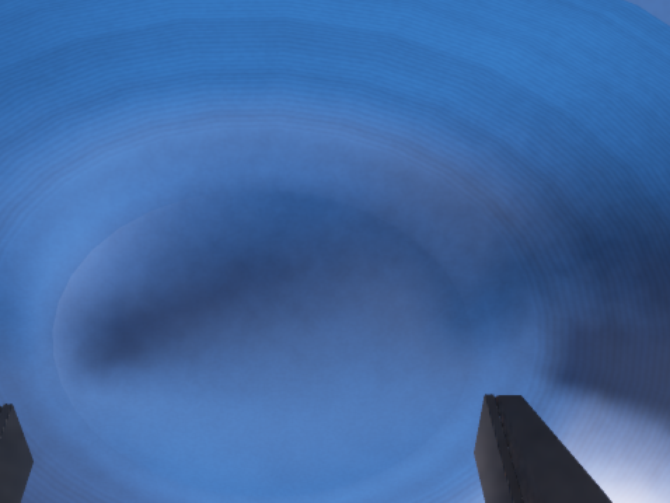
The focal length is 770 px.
Operator: What lateral offset do the fingertips have to make up to be aligned with the bowl at (296,241)? Reply in plain English.
Robot: About 0.8cm to the right, I think.
Operator: lateral offset of the spot at pixel (187,195) from the gripper fingers? Reply in plain English.
Robot: That's 0.9cm to the left.
Operator: Exercise: find the lateral displacement from the fingertips to the spot at pixel (352,345). Reply in plain English.
Robot: About 1.8cm to the right.
Operator: Distance between end-effector fingertips and the spot at pixel (44,440)? Reply in plain English.
Robot: approx 4.9cm
